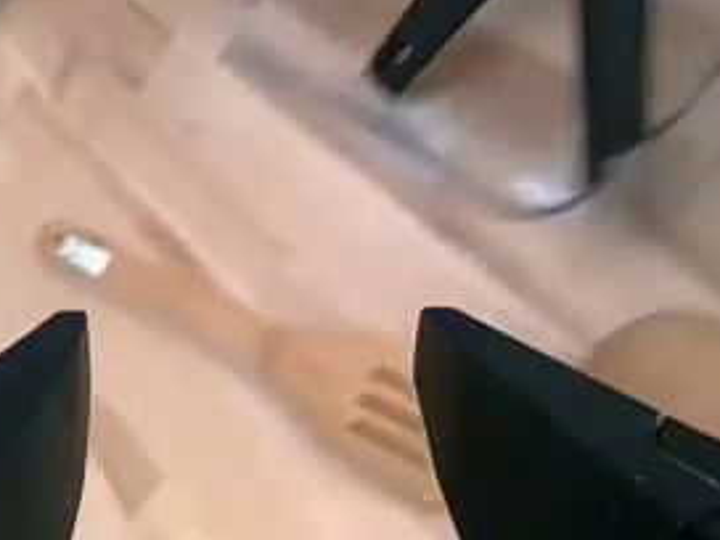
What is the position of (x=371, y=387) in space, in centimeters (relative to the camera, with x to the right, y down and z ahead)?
(0.3, 5.0, 38.5)

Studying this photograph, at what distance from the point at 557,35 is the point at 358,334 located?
0.156m

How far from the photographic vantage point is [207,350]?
17.27 inches

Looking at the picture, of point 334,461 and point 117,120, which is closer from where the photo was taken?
point 334,461

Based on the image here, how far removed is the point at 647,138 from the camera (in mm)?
358

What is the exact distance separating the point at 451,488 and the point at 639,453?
0.030m

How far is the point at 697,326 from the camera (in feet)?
1.120

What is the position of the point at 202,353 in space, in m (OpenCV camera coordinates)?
(-0.082, 0.043, 0.440)

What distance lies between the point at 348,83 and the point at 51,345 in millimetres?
354

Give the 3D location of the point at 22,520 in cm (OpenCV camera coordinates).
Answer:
(-2.9, 2.2, 7.3)

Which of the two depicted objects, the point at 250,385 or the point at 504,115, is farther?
the point at 250,385

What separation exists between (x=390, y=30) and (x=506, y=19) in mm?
57

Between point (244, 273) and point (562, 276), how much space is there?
0.154 meters

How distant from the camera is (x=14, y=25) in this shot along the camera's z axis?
0.563m

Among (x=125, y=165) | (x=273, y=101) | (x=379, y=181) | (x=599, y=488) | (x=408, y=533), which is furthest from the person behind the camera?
(x=125, y=165)

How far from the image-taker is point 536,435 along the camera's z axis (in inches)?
3.26

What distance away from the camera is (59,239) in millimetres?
504

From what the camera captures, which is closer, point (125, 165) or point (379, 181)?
point (379, 181)

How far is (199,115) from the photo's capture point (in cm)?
46.9

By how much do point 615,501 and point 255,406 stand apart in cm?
35.9

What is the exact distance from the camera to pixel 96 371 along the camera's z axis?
0.472 meters

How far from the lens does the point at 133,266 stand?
1.551 ft

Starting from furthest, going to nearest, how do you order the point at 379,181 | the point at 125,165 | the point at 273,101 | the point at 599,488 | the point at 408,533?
the point at 125,165 > the point at 273,101 > the point at 379,181 > the point at 408,533 > the point at 599,488
